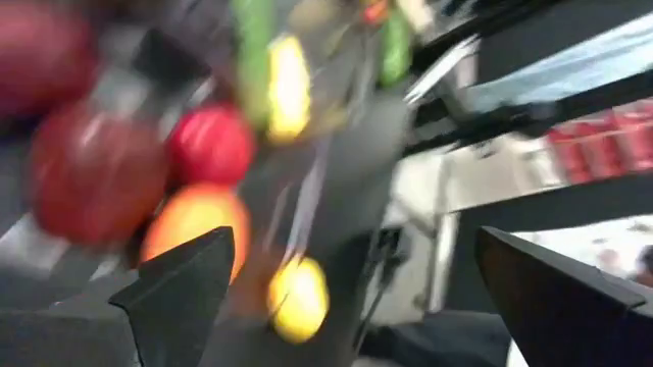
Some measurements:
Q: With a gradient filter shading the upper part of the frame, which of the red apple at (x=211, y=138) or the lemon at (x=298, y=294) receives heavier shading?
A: The red apple
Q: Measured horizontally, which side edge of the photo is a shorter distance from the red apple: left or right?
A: Left
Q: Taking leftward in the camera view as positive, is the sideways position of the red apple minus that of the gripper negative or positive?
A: Positive
